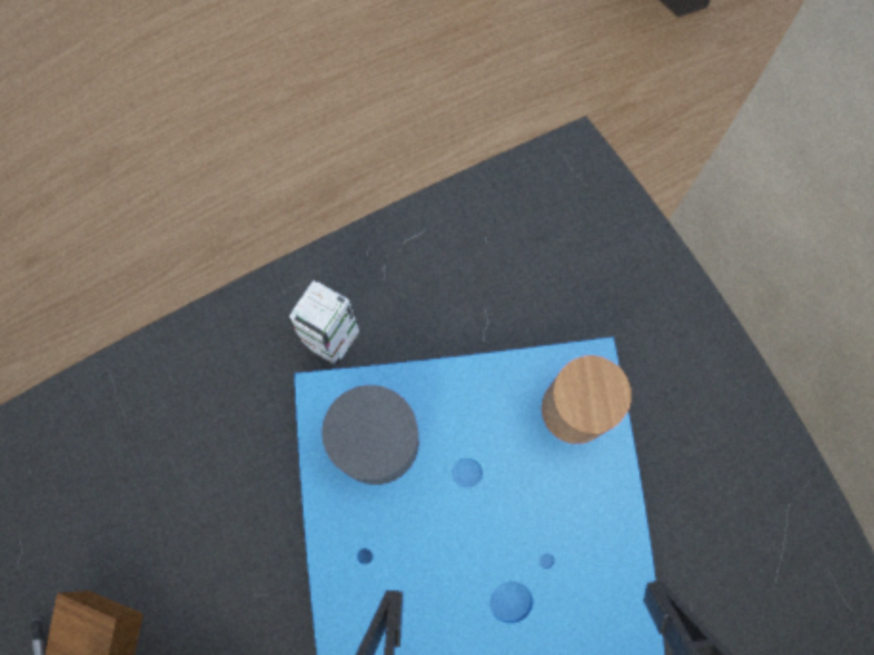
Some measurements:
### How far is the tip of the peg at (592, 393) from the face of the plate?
approx. 1.5 inches

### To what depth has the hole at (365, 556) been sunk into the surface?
approx. 0.5 inches

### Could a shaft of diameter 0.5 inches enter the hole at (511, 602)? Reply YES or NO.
YES

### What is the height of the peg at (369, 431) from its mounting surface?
approx. 1.4 inches

